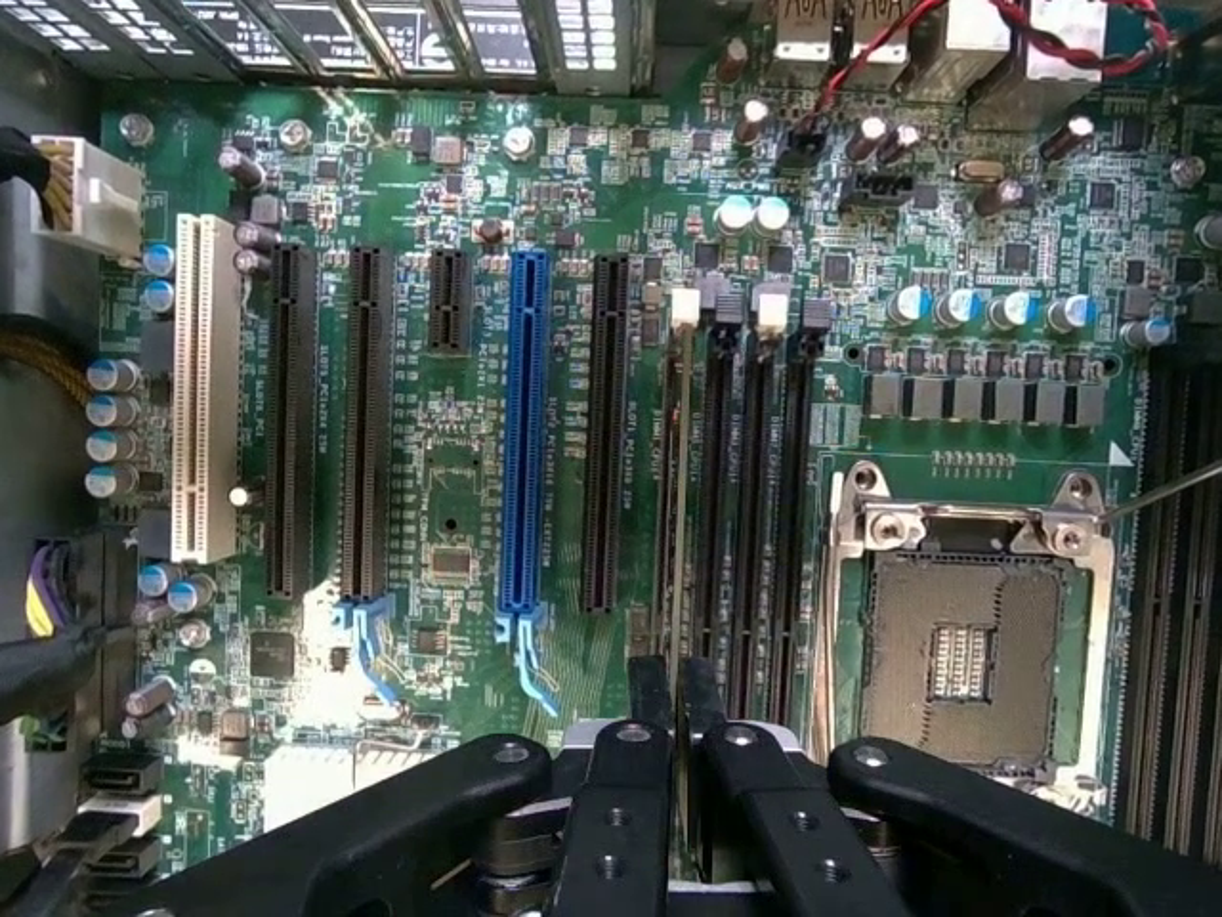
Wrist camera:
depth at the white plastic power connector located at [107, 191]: 7 inches.
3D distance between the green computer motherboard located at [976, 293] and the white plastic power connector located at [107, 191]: 8 inches.
